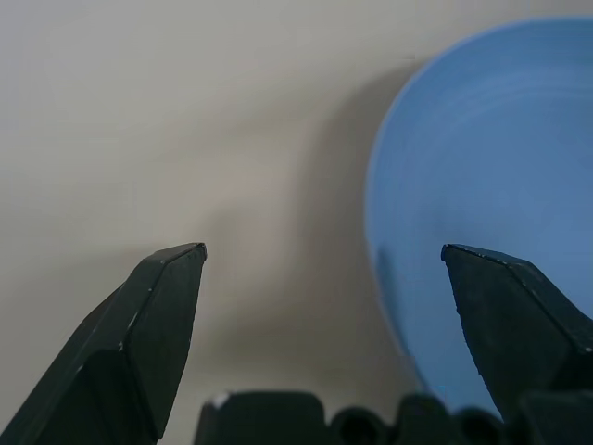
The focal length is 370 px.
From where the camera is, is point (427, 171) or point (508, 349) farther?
point (427, 171)

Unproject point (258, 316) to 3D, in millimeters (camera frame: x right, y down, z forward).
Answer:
(-12, 29, 116)

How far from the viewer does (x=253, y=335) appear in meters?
0.113

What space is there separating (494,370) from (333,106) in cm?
10.7

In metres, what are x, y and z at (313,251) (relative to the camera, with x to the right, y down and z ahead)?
(0.006, 0.009, 0.126)

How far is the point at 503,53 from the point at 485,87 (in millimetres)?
14

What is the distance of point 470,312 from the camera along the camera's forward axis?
0.091 metres

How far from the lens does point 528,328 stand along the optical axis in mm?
70

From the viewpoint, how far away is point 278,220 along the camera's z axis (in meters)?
0.130

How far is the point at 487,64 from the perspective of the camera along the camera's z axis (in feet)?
0.459

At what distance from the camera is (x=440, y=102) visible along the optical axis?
138 millimetres

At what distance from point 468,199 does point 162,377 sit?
0.393 ft

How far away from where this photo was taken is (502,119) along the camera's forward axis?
0.478 ft

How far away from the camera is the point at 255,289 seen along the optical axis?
12.1 cm

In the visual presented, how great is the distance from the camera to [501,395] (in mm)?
77

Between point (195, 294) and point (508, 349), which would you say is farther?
point (195, 294)

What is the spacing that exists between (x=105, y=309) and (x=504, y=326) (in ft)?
0.265

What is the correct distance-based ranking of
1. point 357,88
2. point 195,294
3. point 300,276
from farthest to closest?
point 357,88
point 300,276
point 195,294

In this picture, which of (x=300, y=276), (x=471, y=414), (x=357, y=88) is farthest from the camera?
(x=357, y=88)

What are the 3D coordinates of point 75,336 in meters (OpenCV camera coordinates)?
(-0.039, 0.019, 0.063)

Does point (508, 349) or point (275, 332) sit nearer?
point (508, 349)

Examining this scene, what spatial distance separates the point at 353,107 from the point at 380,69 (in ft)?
0.072

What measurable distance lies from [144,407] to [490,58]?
0.525 feet
